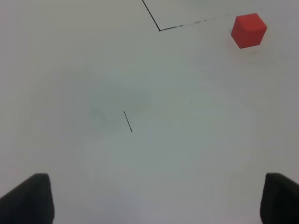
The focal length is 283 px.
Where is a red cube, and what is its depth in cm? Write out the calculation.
Location: (249, 30)
Opposite edges: (246, 15), (251, 46)
Apparent size = sqrt((251 - 246)^2 + (46 - 15)^2) = 31 px
Real size ≈ 5.5 cm
Distance from the camera = focal length * real size / apparent size = 283 * 5.5 / 31 = 50.2 cm
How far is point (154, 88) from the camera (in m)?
0.45
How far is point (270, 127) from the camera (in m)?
0.41
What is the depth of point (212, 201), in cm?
34.9
